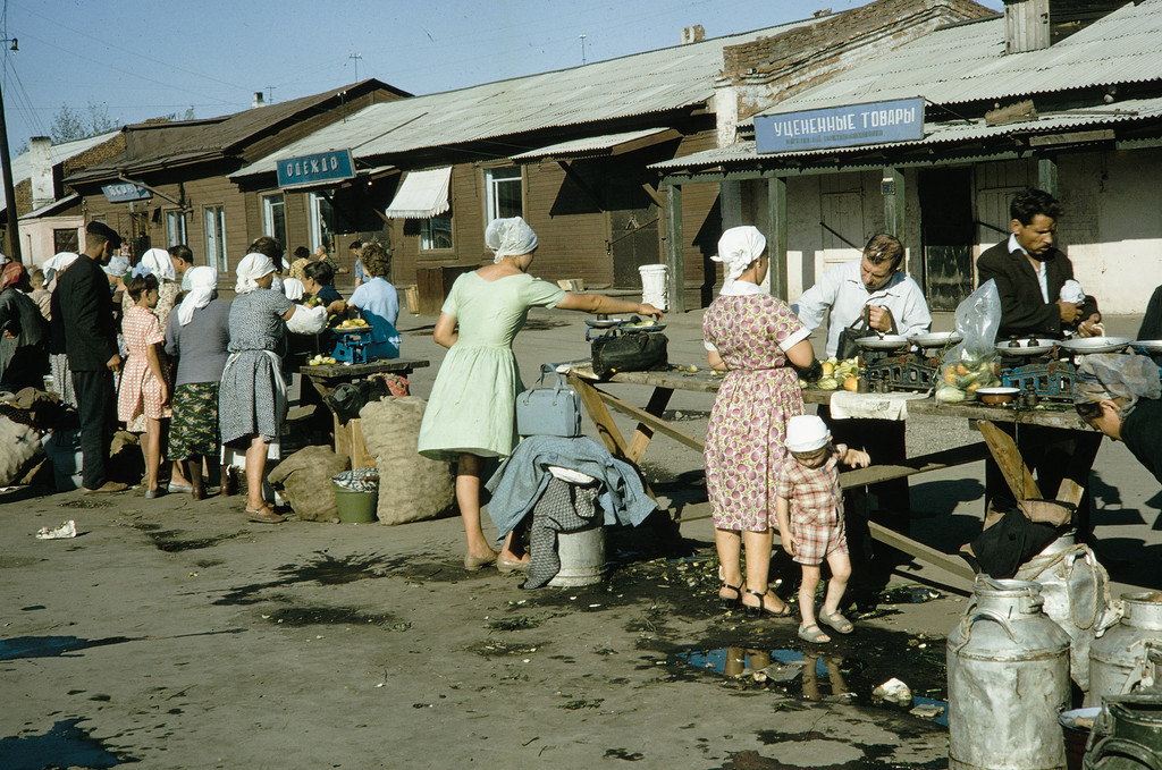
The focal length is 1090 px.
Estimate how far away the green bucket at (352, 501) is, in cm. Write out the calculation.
Edges: (335, 501), (377, 501)
True span ≈ 29.1 cm
Span in pixels = 377 - 335 = 42 px
Depth = focal length · true span / span in pixels = 1090 · 29.1 / 42 = 755.2 cm
